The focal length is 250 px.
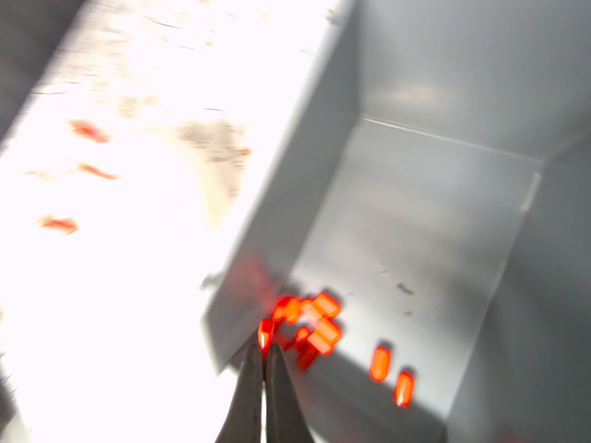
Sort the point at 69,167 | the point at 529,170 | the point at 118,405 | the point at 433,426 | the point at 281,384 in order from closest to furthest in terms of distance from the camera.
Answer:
the point at 281,384, the point at 433,426, the point at 529,170, the point at 118,405, the point at 69,167

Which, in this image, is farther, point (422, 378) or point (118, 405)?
point (118, 405)

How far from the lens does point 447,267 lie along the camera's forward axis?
7.71 inches

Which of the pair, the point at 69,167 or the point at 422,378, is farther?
the point at 69,167

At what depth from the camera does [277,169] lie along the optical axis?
0.394 feet

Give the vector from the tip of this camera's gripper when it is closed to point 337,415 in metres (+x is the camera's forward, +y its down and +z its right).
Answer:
(0.091, 0.082, 0.040)

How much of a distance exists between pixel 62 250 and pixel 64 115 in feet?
0.74

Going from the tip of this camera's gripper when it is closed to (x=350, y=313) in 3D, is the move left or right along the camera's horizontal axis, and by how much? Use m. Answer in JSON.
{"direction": "right", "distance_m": 0.053}

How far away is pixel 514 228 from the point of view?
0.19m

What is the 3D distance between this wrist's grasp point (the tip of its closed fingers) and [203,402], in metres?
0.17

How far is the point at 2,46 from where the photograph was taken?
0.36 metres

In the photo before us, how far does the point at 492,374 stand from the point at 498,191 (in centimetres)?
11.6

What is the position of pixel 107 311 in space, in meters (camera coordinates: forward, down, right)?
(0.259, 0.096, -0.213)

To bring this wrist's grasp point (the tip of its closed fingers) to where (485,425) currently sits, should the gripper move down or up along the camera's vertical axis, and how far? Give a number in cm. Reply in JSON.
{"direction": "down", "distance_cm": 5.9}

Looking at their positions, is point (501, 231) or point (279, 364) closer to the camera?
point (279, 364)

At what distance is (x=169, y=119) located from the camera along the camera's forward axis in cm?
30.3

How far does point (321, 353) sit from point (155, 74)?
39.0 cm

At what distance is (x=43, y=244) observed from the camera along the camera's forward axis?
0.31 m

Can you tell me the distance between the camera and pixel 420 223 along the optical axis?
20.6 cm

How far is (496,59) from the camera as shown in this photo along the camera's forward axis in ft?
0.49

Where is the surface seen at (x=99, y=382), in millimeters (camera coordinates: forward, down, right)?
(241, 159, -207)

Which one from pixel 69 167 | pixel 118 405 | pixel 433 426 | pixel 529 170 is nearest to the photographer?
pixel 433 426

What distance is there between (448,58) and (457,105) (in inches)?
1.58

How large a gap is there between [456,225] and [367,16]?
0.15 m

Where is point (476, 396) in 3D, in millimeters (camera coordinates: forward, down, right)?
(168, 100, 109)

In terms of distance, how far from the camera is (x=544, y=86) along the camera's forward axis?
6.18 inches

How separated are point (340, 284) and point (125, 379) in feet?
0.77
